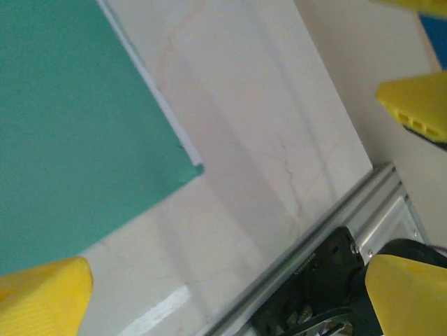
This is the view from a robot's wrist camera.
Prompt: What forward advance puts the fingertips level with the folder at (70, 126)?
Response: 6.3 in

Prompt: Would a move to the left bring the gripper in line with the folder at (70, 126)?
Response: yes

